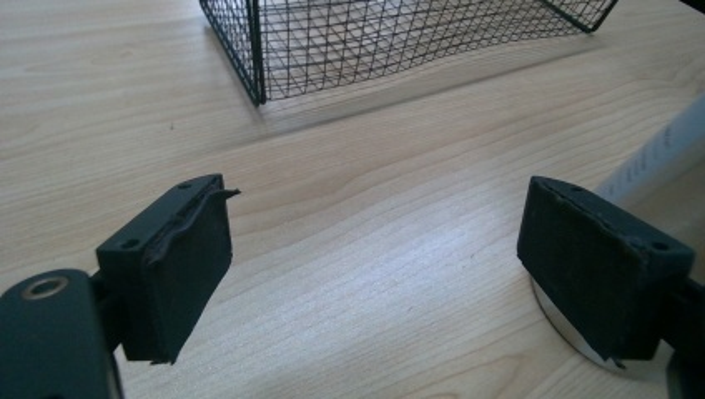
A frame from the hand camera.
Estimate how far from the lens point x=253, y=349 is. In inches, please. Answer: Roughly 7.0 inches.
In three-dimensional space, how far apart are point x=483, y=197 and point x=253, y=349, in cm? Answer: Looks like 17.3 centimeters.
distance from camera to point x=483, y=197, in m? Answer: About 0.248 meters from the camera.
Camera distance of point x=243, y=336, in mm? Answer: About 181 millimeters from the camera.
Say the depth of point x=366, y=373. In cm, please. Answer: I'd estimate 17.6 centimeters.
